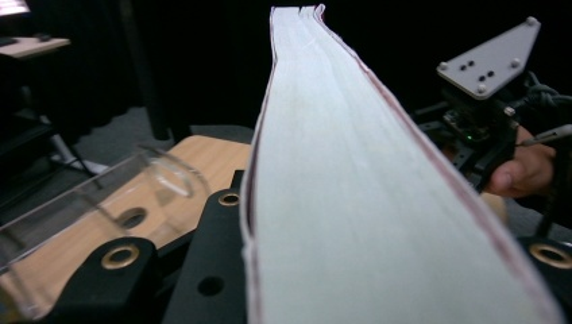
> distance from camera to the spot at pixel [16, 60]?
122.7 cm
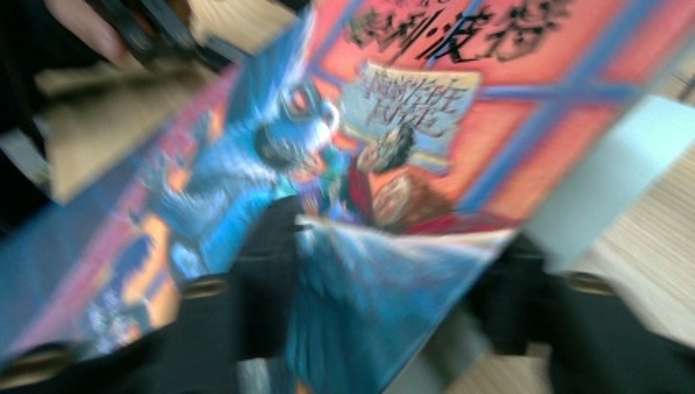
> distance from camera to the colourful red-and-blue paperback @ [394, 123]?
10.9 cm
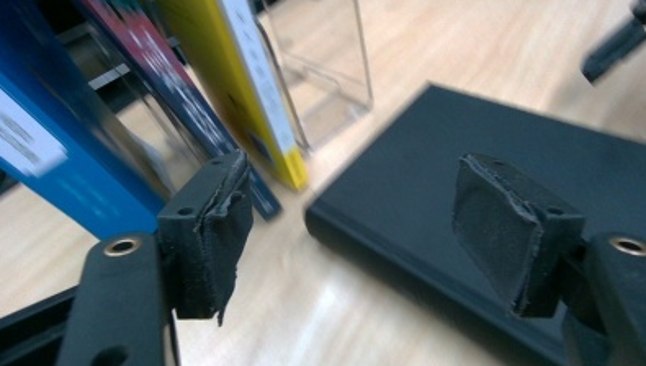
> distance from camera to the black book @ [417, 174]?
22.1 cm
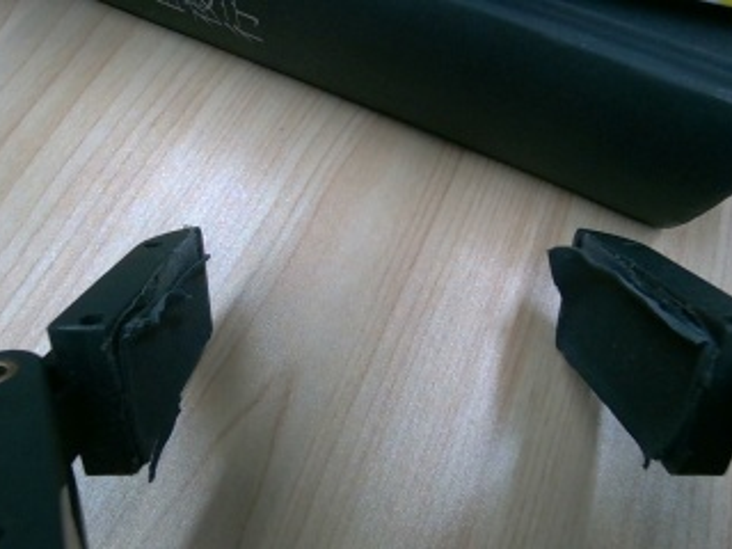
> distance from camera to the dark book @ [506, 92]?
10.0 cm
